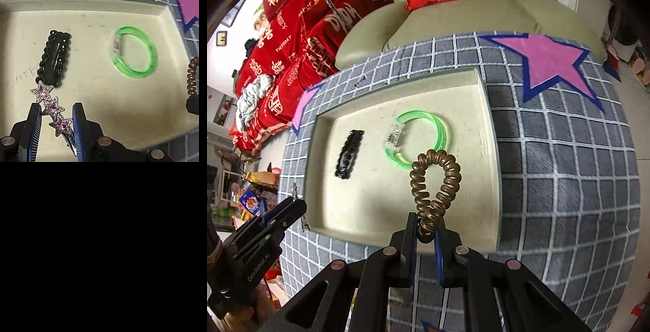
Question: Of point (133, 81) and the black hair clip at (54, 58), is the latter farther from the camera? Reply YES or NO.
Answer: NO

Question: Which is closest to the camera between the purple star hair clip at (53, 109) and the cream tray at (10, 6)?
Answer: The purple star hair clip

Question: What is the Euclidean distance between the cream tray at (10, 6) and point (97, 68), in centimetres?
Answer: 15.5 centimeters

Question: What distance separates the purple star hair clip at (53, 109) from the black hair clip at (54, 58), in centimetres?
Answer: 9.5 centimeters

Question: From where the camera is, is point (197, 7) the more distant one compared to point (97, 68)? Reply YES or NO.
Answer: YES

